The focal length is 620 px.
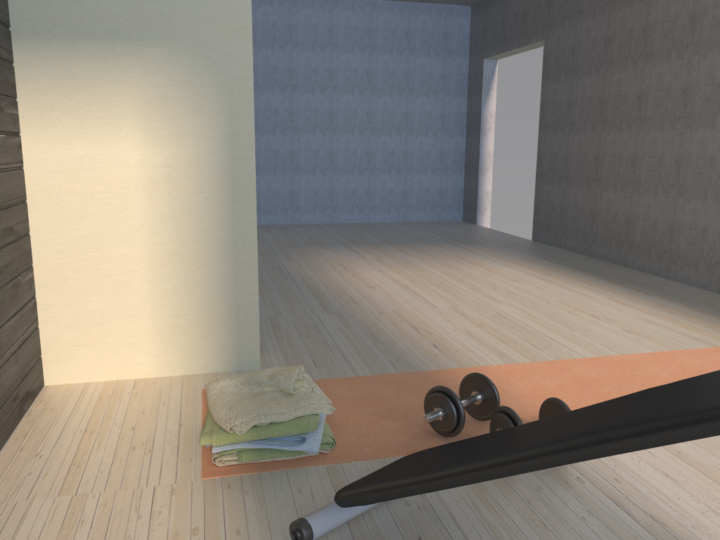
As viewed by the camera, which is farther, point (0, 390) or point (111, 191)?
point (111, 191)

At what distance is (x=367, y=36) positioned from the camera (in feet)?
25.5

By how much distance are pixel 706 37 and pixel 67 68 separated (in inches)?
161

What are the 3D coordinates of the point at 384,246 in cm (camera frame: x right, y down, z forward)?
(25, -24, 624)

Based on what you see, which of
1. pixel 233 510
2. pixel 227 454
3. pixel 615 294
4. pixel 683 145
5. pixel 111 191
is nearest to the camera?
pixel 233 510

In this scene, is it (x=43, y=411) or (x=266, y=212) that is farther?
(x=266, y=212)

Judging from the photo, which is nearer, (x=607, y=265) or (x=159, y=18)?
(x=159, y=18)

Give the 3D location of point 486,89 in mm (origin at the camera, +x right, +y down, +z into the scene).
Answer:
(1576, -2252, 7787)

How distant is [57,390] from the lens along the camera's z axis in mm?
2510

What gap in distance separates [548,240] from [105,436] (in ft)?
17.1

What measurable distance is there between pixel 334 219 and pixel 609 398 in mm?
5905

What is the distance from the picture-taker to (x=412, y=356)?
2960 millimetres

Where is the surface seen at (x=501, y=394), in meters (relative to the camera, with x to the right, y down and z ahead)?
(0.57, 0.50, 2.50)

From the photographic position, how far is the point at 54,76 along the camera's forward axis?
236 cm

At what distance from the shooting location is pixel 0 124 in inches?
84.0

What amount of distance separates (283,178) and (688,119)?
186 inches

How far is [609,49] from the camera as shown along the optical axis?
5330mm

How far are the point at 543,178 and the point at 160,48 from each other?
4833mm

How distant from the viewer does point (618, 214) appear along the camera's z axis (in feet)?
17.4

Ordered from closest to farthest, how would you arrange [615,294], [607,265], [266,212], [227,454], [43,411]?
[227,454] → [43,411] → [615,294] → [607,265] → [266,212]

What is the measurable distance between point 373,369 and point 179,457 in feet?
3.37

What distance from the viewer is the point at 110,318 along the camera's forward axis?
2574 mm

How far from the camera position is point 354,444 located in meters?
2.07
